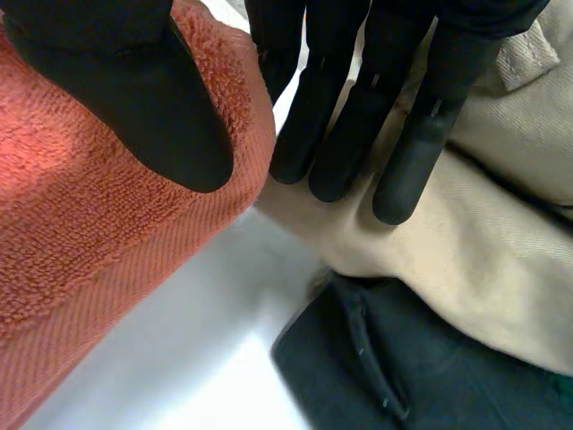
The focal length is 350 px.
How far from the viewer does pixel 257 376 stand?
17.1 cm

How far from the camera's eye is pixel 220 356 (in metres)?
0.17

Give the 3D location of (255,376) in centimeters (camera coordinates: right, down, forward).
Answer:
(-1.3, 8.0, 17.1)

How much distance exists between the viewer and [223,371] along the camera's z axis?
0.17m

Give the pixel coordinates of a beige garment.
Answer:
[483, 234]

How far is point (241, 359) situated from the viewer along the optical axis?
0.17 metres

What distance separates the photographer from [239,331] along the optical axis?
0.18 meters

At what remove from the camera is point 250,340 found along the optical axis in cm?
17.8

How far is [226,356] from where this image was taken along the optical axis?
0.554 ft

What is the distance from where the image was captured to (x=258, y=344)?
17.8 cm
